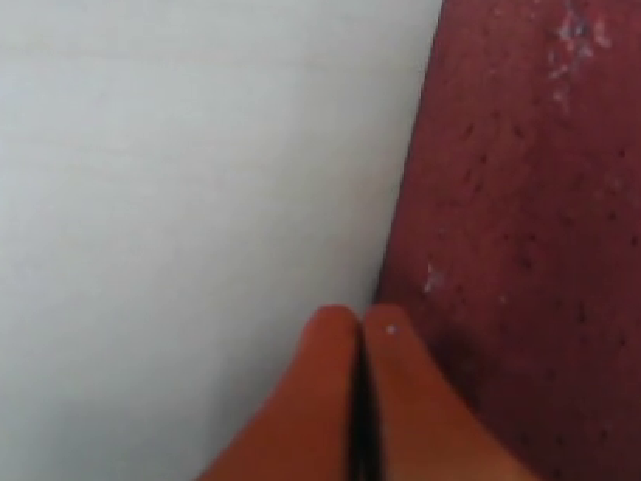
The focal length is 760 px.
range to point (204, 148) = 139 mm.
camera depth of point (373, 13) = 144 mm.
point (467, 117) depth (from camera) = 120 mm.
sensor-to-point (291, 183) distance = 145 mm.
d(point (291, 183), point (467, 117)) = 39 mm.
